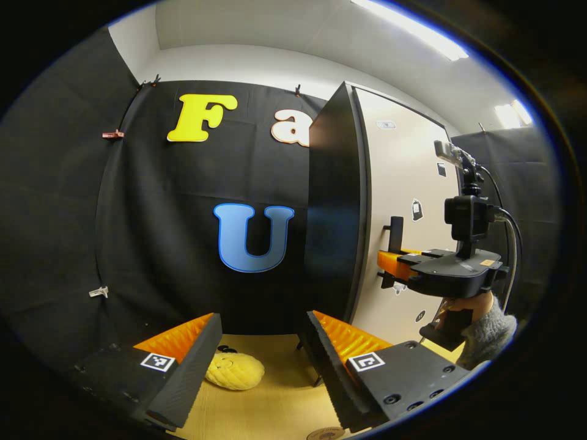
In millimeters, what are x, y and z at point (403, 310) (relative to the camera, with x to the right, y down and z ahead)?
(287, 251, 388)

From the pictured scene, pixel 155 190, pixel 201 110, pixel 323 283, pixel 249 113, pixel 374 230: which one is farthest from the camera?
pixel 249 113

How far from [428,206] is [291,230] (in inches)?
21.43

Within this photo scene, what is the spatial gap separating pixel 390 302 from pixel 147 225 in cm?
84.3

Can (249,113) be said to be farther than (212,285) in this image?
Yes

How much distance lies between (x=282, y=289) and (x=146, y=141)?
942 millimetres

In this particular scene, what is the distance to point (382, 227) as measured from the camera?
35.5cm

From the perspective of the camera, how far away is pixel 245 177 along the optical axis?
2.472 ft

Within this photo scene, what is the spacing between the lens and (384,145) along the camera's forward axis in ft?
1.19

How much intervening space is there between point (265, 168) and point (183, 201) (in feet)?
1.21

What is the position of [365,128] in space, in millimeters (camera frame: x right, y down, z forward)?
(159, -215, 353)

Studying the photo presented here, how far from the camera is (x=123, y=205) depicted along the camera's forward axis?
1.842ft

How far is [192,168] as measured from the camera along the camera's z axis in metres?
0.68

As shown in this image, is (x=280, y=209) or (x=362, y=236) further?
(x=280, y=209)

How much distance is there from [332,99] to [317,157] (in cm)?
22.2

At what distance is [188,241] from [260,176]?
414mm

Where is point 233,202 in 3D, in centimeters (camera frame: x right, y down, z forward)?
(-23.2, -7.8, 73.0)

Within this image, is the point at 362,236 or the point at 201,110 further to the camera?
the point at 201,110

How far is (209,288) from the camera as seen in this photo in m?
0.69

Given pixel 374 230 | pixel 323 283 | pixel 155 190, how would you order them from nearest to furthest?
pixel 374 230, pixel 323 283, pixel 155 190

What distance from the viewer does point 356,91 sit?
359 mm

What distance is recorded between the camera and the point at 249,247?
74.7 centimetres

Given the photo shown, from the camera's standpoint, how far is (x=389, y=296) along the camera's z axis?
1.214 feet
